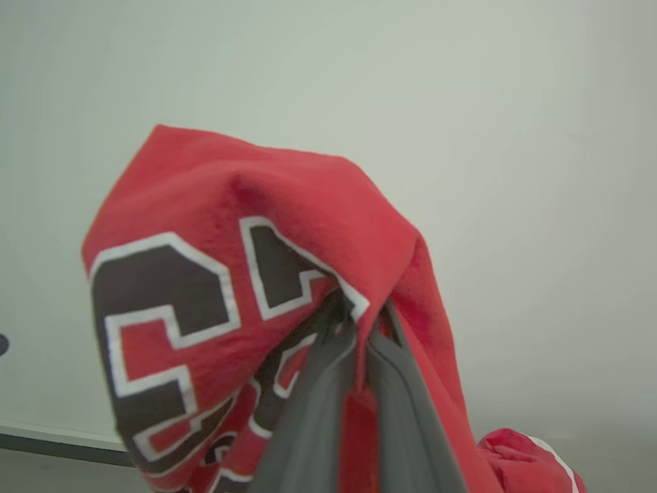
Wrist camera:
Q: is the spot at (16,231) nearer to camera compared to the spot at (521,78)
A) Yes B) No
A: B
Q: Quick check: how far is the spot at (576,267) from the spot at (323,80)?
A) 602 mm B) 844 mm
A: A
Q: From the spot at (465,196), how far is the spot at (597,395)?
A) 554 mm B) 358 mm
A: A
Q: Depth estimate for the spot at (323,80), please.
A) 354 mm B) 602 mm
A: B
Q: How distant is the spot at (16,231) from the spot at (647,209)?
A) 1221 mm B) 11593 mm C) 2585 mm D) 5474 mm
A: A
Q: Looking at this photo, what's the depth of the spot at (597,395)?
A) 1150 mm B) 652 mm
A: B
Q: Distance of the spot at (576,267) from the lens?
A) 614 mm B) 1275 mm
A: A
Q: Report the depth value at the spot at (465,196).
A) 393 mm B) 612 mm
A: B
